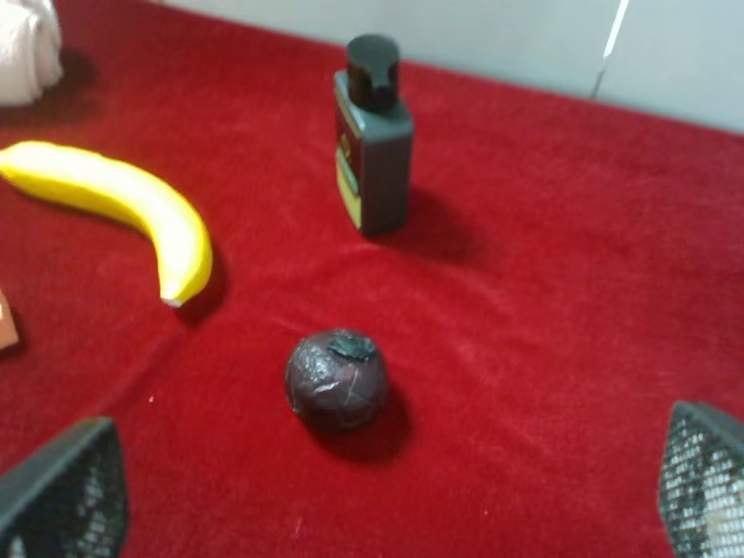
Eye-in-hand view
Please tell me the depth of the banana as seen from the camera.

Approximately 0.48 m.

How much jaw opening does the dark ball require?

Approximately 0.06 m.

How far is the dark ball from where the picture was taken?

Approximately 0.37 m.

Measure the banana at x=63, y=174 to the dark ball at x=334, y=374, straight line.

Approximately 0.25 m.

